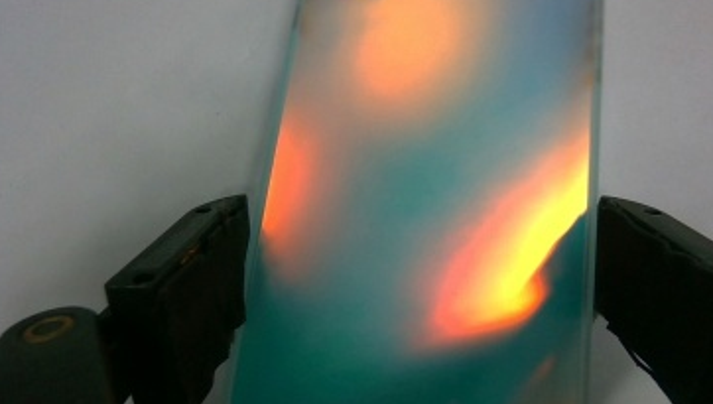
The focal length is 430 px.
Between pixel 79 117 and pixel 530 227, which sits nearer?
pixel 530 227

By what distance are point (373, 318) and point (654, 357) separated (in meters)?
0.048

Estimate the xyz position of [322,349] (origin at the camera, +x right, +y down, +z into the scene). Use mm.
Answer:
(-6, 27, 79)

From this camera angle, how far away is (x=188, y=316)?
69 mm

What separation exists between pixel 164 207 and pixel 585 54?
0.339ft

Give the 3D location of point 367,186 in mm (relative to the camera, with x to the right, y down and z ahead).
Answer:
(2, -3, 85)

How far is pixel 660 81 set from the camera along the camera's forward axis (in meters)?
0.104

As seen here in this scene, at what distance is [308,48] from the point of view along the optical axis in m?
0.094

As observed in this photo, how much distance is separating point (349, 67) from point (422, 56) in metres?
0.016

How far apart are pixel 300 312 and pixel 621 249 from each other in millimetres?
61

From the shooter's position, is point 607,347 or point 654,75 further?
point 654,75

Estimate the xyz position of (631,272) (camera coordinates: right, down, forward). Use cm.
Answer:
(4.9, 1.3, 7.3)

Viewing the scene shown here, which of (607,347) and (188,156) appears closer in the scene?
(607,347)

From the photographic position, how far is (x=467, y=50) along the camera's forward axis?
3.55 inches

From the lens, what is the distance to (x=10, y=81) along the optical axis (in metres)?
0.112

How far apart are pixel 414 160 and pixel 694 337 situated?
0.179 feet

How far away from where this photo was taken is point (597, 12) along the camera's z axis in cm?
10.1

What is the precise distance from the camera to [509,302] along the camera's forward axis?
3.09 inches

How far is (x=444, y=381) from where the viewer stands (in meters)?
0.076

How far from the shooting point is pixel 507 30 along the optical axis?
0.091m

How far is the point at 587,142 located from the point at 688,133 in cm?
3.7
